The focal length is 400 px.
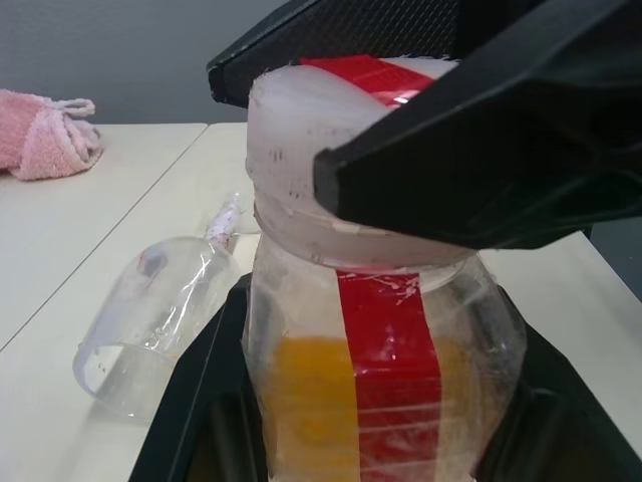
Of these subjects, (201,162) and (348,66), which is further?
(201,162)

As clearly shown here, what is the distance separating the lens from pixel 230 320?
0.228 feet

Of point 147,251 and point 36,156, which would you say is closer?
point 147,251

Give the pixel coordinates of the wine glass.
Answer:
(161, 321)

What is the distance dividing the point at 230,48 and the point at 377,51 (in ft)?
0.095

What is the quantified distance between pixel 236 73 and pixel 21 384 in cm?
23.9

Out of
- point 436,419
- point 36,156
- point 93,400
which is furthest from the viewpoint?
point 36,156

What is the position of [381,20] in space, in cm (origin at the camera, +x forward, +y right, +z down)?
(7.4, 1.1, -4.2)

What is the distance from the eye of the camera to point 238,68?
2.98 inches

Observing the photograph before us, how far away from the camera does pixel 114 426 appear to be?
0.651 feet

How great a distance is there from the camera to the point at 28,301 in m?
0.278

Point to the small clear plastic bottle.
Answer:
[376, 381]

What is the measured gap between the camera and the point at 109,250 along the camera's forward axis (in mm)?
328

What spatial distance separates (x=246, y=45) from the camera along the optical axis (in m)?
0.074

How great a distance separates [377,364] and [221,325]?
29 mm

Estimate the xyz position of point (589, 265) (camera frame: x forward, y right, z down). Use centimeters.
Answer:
(28.9, 19.5, 1.6)

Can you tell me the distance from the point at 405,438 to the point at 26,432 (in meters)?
0.222

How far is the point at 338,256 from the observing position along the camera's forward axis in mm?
57

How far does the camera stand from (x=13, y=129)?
0.416 m
